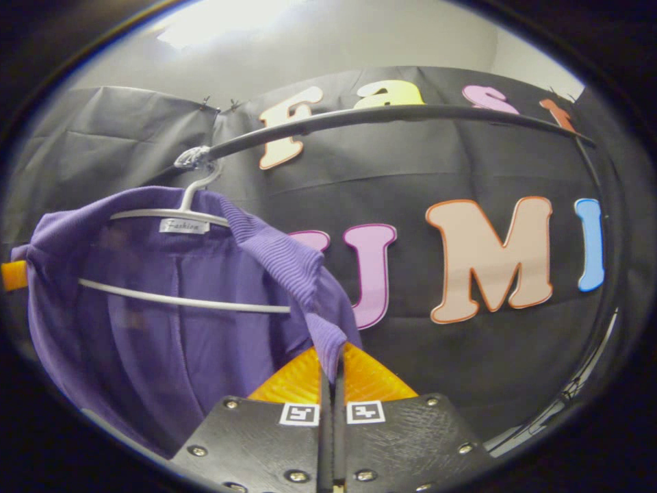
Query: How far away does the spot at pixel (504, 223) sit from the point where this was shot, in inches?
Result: 14.5
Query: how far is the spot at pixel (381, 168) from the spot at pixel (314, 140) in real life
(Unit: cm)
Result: 23.3
